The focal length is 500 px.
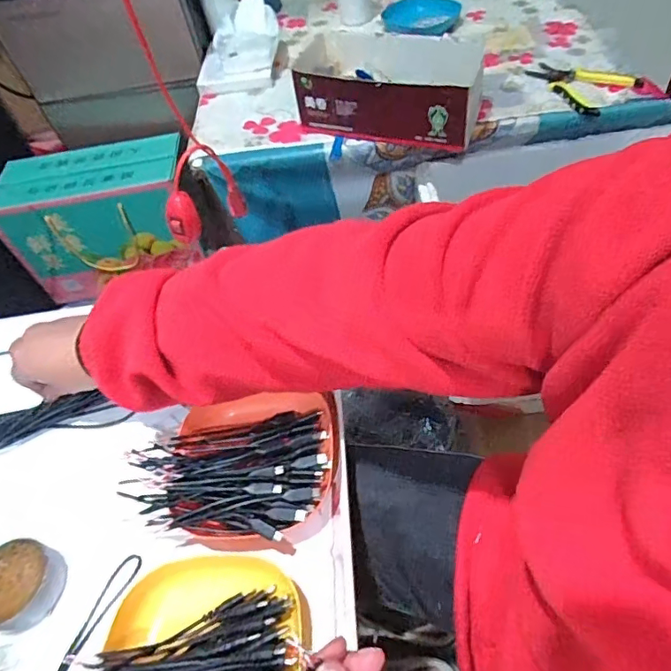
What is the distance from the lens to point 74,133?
97.6cm

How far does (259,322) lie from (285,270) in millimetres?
42

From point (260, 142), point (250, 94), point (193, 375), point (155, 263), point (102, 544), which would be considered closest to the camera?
point (193, 375)

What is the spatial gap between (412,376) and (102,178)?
0.763 m

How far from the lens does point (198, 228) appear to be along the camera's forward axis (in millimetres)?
513

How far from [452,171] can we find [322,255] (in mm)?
544

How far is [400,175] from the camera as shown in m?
0.817

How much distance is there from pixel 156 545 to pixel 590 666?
1.094ft

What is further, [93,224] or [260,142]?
[93,224]

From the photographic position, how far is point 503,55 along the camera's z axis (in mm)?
829

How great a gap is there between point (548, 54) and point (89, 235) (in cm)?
85.5

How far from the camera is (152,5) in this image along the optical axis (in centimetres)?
78.7

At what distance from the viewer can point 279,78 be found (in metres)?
0.870

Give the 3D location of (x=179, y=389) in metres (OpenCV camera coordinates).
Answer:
(-0.125, 0.042, 0.415)

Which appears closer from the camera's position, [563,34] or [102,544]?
[102,544]

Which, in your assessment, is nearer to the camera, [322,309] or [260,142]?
[322,309]

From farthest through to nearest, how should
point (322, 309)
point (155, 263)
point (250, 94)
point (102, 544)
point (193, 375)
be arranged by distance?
point (155, 263)
point (250, 94)
point (102, 544)
point (193, 375)
point (322, 309)

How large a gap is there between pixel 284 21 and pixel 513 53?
18.84 inches

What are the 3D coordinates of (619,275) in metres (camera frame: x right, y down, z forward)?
(0.118, -0.025, 0.200)

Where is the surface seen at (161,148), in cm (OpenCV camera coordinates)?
(-31.1, -33.9, 90.5)

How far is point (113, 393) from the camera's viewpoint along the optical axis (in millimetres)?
429

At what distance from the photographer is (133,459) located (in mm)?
441

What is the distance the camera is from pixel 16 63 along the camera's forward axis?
0.848 m
